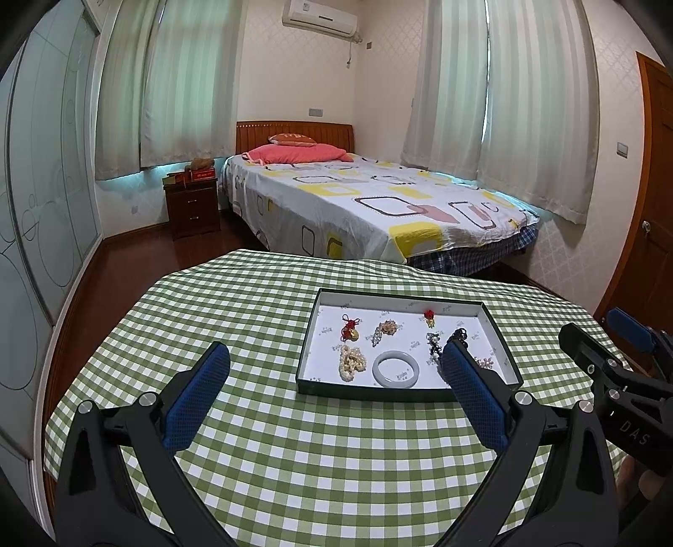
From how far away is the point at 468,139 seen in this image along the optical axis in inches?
62.14

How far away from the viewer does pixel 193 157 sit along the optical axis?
1901 mm

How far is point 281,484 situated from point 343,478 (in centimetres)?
6.7

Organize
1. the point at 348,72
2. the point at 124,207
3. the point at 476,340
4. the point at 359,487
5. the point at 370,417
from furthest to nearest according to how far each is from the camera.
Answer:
the point at 348,72 → the point at 124,207 → the point at 476,340 → the point at 370,417 → the point at 359,487

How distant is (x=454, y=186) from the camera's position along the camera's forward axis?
1.59 meters

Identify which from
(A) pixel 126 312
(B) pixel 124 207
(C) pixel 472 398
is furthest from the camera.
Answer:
(B) pixel 124 207

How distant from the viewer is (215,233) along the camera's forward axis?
2026 mm

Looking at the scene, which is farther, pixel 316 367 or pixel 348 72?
pixel 348 72

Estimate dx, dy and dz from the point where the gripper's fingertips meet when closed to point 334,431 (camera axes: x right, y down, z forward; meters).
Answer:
(-0.003, 0.157, 0.140)

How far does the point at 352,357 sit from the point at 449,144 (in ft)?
6.50

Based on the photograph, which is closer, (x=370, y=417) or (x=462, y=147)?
(x=370, y=417)

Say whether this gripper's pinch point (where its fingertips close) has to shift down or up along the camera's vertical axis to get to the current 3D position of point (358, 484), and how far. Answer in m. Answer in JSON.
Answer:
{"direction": "down", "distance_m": 0.194}

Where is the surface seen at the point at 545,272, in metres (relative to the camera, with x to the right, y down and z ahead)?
(1.486, 0.008, 1.407)

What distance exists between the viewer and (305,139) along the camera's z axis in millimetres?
2125

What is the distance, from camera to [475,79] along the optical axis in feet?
4.36

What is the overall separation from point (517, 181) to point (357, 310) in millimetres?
1632

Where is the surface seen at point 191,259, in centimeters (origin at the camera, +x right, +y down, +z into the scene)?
(-102.3, -8.4, 162.6)

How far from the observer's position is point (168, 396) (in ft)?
0.22

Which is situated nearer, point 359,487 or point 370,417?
point 359,487

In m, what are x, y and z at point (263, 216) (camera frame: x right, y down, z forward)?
(-0.410, -0.309, 1.391)

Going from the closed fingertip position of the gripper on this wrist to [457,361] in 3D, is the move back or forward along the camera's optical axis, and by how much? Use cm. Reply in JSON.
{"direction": "back", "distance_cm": 3.5}

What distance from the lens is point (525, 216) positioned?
4.252ft

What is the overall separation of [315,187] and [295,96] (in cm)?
192.0

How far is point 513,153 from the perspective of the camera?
1.33m

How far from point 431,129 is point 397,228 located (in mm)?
1701

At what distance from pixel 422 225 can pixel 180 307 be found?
0.68 meters

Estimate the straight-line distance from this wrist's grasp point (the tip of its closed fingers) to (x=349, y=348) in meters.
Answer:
0.27
